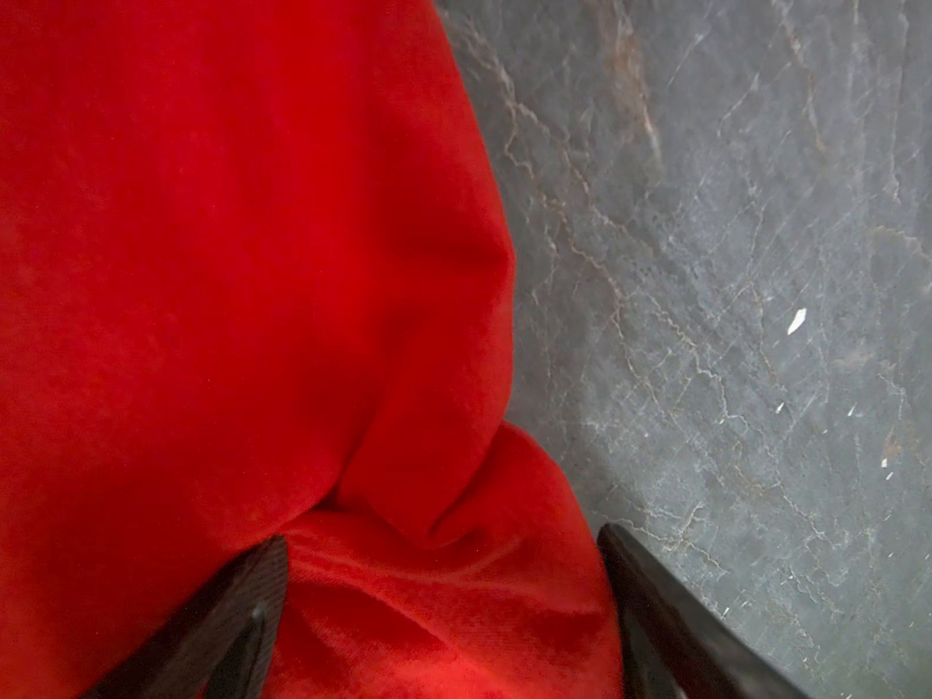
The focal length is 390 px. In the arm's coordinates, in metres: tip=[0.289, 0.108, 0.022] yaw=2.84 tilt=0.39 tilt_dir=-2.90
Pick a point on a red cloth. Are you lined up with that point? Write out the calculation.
Red cloth: pixel (185, 272)
Spot straight below the gripper: (416, 513)
Gap right in the image ≈ -0.045 m
Gap up in the image ≈ 0.064 m
Image right, in the arm's axes = (cos(yaw), sin(yaw)) = (cos(2.84), sin(2.84)) = (-0.955, 0.297)
Image up, in the arm's axes = (-sin(yaw), cos(yaw)) = (-0.297, -0.955)
Move = gap right · image right + gap up · image up = -0.045 · (-0.955, 0.297) + 0.064 · (-0.297, -0.955) = (0.024, -0.074) m
Target = tip + move = (0.289, 0.108) + (0.024, -0.074) = (0.313, 0.034) m
Length of the move = √(0.024² + (-0.074)²) = 0.078 m
Lined up (within 0.02 m)? 0.078 ≥ 0.02, so no
